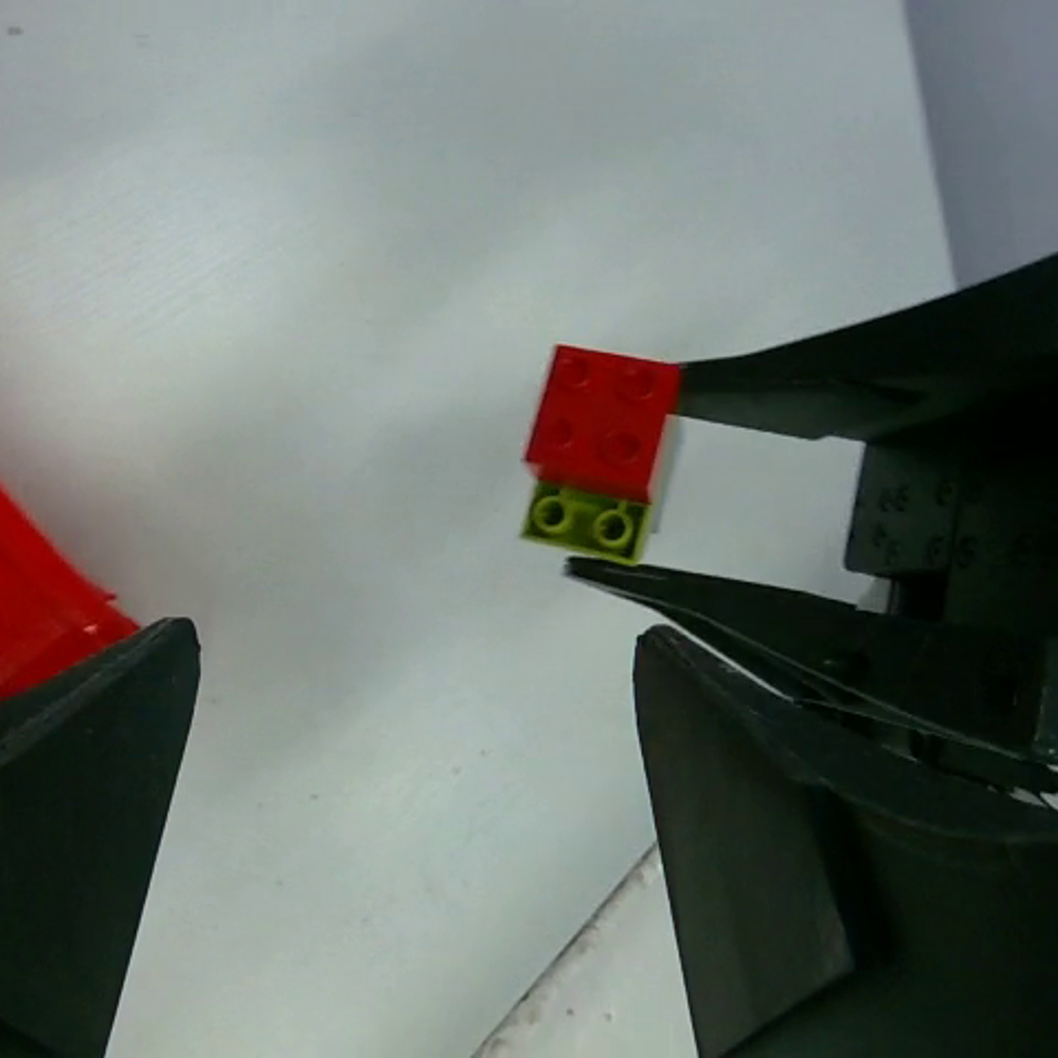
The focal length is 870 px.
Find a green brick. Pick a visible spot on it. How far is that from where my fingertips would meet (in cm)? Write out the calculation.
Where the fingertips would meet: at (409, 640), depth ≈ 14.9 cm
Green brick: at (589, 523), depth ≈ 22.5 cm
Ahead = object depth - fingertip depth = 22.5 - 14.9 = 7.6 cm
Right of the fingertips ≈ 4.4 cm
Down from the fingertips ≈ -2.2 cm
Straight-line distance = sqrt(ahead^2 + right^2 + down^2) = sqrt(7.6^2 + 4.4^2 + (-2.2)^2) = 9.1 cm
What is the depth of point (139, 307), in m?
0.307
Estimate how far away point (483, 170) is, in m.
0.381
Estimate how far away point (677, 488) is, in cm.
48.3
